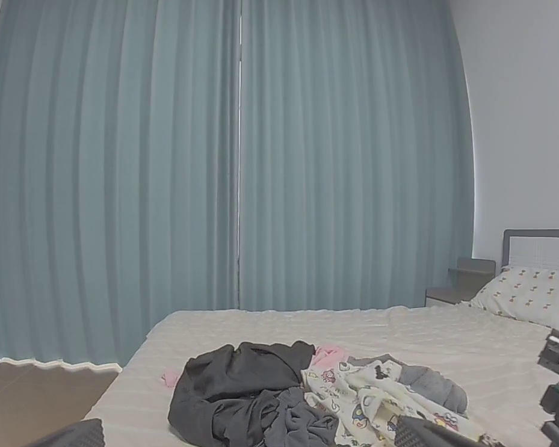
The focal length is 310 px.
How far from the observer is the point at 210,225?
1691 millimetres

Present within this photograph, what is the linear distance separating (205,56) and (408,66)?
1.349 metres

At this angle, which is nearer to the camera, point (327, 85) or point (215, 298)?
point (215, 298)

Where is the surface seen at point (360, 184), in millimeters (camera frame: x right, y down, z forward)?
(494, -239, 1897)

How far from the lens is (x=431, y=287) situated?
2030mm

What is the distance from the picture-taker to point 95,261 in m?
1.552

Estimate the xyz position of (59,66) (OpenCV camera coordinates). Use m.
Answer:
(-1.295, -1.006, 1.539)

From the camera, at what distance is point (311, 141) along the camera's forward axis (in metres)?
1.843

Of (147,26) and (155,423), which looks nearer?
(155,423)

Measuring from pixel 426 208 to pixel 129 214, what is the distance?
185.1 cm

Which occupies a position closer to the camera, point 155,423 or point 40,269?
point 155,423

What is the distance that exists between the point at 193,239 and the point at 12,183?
45.67 inches

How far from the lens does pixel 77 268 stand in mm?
1530

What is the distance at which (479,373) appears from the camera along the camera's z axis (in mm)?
727

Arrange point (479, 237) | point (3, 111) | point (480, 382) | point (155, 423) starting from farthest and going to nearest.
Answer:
point (479, 237)
point (3, 111)
point (480, 382)
point (155, 423)

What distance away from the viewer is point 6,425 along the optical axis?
846 millimetres

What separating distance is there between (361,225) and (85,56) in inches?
77.26

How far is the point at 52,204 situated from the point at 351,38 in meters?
2.126

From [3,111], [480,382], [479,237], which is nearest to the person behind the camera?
[480,382]

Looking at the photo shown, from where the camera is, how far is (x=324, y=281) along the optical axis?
1816 mm

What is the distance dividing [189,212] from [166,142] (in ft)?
1.378

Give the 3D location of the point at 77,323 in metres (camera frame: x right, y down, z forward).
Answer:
(-1.167, 0.557, 1.509)

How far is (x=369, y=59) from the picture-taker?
1.962m
